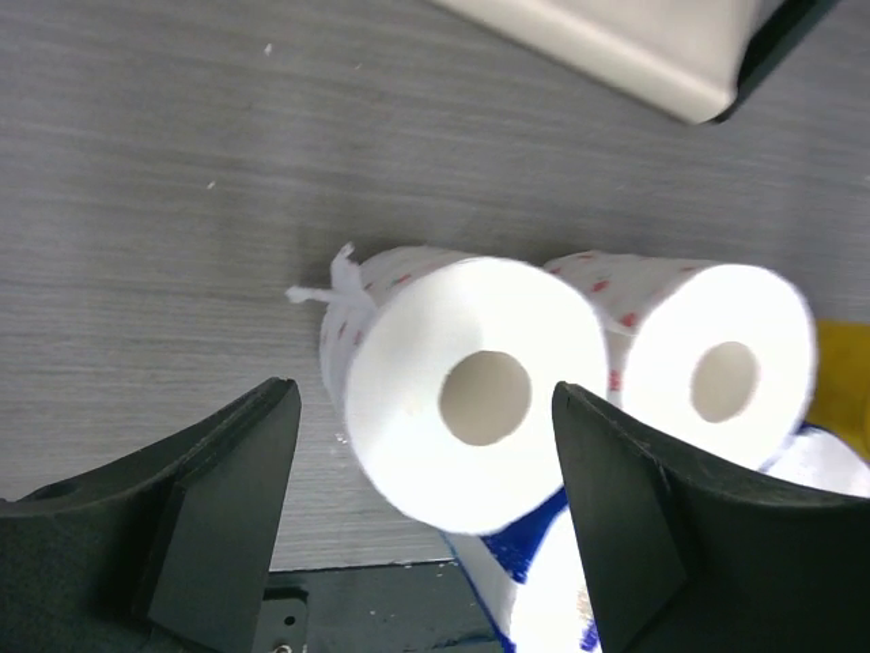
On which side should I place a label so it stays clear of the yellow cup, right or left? left
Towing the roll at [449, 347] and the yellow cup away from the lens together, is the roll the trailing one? yes
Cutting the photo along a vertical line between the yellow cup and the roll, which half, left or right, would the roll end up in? left
